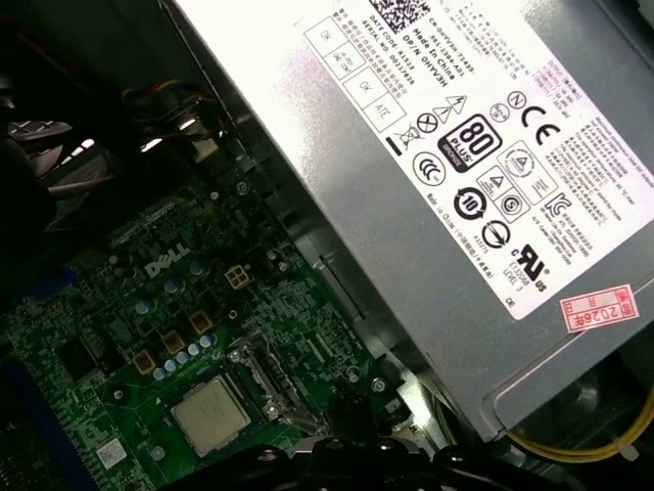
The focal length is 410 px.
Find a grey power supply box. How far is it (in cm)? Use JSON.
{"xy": [468, 140], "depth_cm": 8.6}
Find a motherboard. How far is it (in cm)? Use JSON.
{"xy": [194, 343], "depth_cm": 21.8}
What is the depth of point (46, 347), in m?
0.221
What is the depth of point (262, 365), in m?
0.219
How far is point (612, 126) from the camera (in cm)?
8.6
